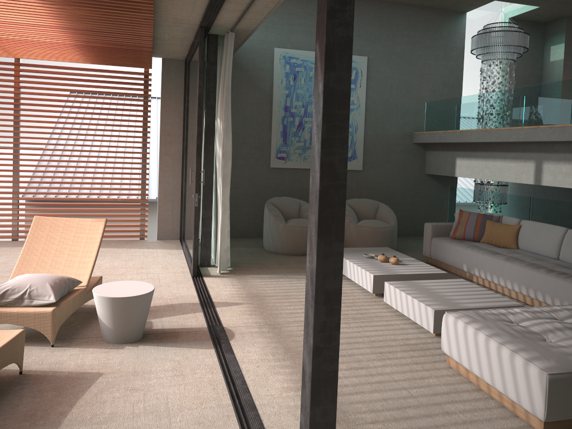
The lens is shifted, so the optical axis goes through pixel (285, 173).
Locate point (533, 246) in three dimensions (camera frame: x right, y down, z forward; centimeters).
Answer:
(302, 90, 603)

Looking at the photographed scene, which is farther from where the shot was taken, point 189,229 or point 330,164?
point 189,229

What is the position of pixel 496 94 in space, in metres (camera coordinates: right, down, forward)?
(3.14, -1.18, 7.37)

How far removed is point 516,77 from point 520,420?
8.34m

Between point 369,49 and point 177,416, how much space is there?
7.42 m

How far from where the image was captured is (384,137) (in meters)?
9.10

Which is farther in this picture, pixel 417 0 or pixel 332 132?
pixel 417 0

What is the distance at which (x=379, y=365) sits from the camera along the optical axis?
3568 millimetres

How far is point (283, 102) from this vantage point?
8.53 metres

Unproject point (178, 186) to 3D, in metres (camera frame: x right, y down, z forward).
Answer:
(-1.78, 0.23, 8.16)

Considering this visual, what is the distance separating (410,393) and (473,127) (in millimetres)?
5603

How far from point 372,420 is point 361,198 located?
6.36 metres

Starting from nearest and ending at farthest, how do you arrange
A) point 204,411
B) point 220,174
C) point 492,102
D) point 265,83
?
1. point 204,411
2. point 220,174
3. point 492,102
4. point 265,83

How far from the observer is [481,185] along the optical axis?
30.6 feet

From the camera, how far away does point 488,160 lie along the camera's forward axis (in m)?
7.62

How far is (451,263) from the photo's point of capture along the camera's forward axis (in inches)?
254

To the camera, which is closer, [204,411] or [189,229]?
[204,411]

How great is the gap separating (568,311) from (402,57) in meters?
6.30

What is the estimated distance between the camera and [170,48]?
7.17 m

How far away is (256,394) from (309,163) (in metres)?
5.87

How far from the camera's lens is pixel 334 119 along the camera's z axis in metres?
2.03

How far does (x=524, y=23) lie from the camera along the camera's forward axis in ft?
32.1

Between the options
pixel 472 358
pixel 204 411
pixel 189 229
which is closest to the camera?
pixel 204 411
